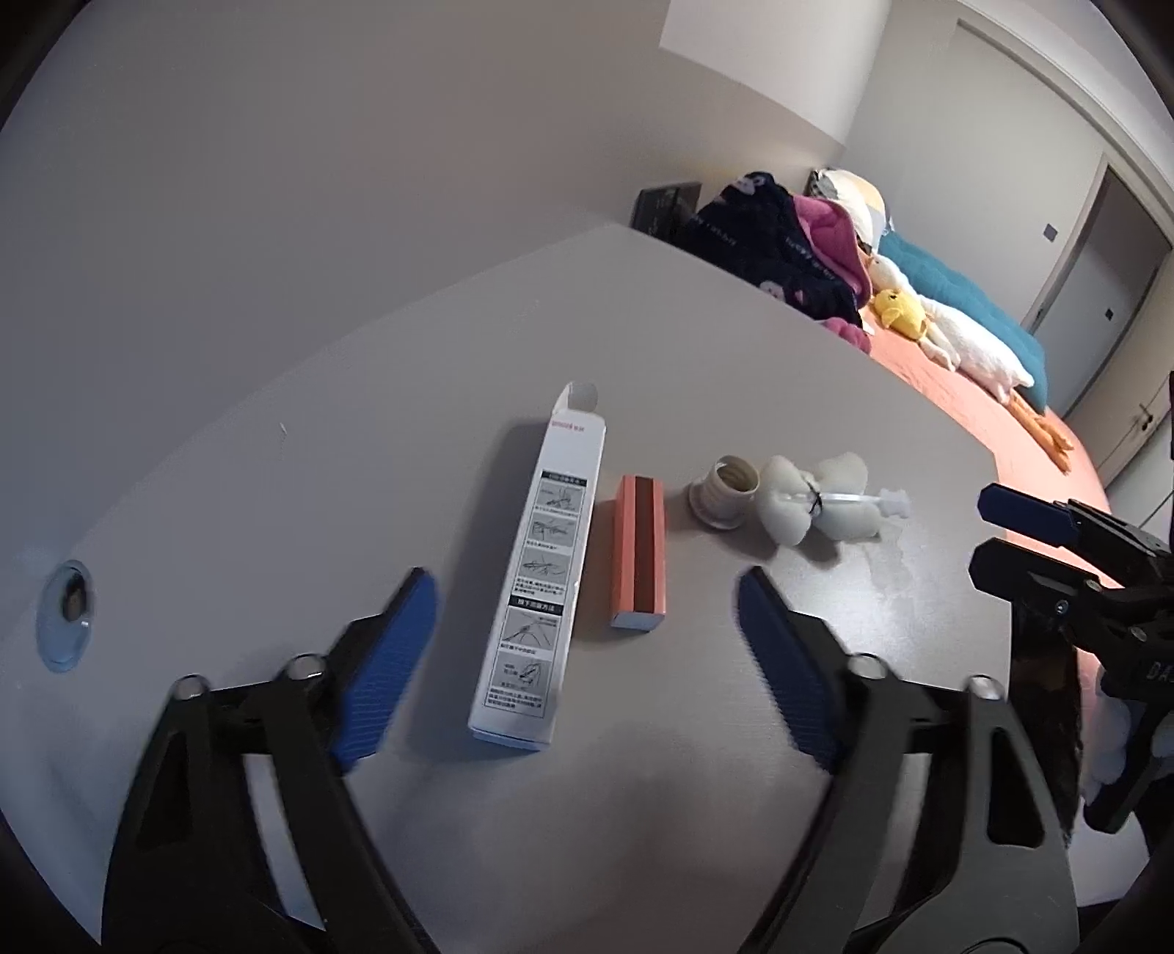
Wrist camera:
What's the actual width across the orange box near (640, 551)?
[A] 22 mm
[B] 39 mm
[A] 22 mm
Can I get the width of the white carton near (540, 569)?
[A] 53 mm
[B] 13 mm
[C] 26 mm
[C] 26 mm
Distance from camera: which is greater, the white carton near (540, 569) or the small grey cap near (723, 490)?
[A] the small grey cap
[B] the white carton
[A] the small grey cap
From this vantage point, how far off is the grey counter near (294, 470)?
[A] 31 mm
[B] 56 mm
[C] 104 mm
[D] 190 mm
[D] 190 mm
